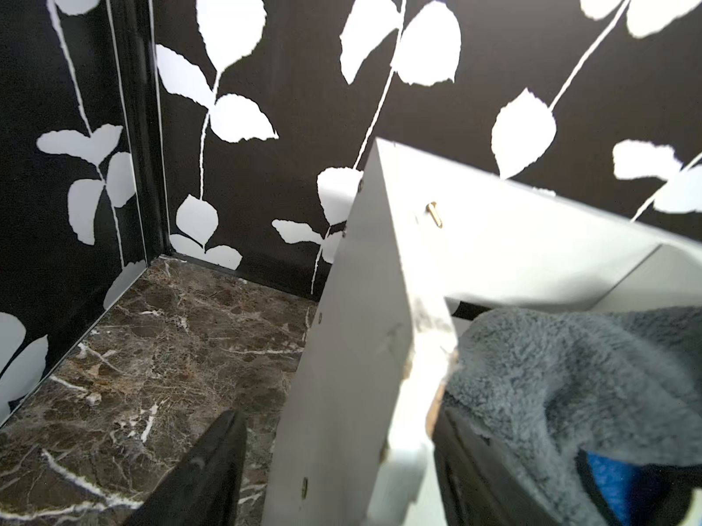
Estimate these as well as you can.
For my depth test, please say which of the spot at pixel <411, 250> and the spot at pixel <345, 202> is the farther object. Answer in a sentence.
I think the spot at pixel <345, 202>.

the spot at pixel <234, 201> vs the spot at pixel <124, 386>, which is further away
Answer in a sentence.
The spot at pixel <234, 201> is more distant.

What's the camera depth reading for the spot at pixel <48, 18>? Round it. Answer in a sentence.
The camera is 10 inches from the spot at pixel <48, 18>.

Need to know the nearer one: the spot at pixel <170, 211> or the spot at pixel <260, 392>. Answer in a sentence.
The spot at pixel <260, 392> is the nearer one.

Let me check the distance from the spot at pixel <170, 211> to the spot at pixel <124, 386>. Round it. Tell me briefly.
11 inches

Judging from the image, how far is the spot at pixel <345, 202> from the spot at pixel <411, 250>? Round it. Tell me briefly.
Around 15 inches.

